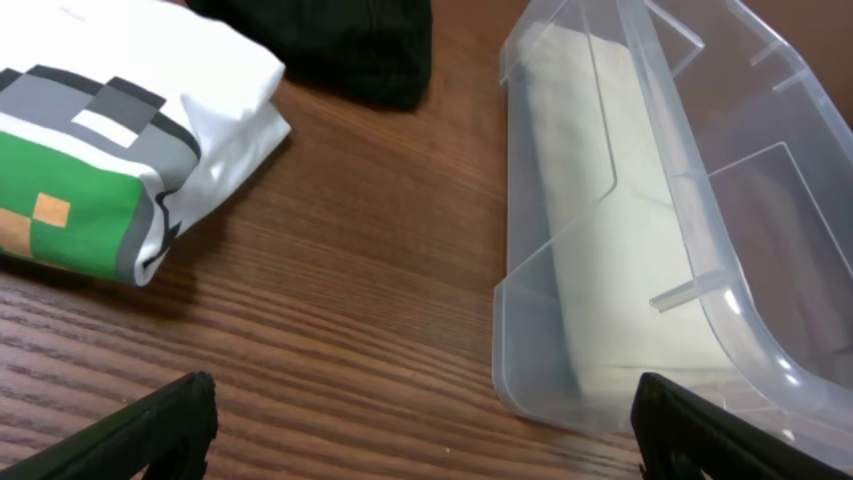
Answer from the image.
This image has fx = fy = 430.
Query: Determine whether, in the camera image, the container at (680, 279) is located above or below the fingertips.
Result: above
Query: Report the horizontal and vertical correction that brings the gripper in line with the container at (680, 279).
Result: 8.2 centimetres right and 0.0 centimetres up
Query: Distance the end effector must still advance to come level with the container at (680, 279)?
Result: 4.9 centimetres
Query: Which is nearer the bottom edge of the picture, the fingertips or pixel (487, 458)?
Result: pixel (487, 458)
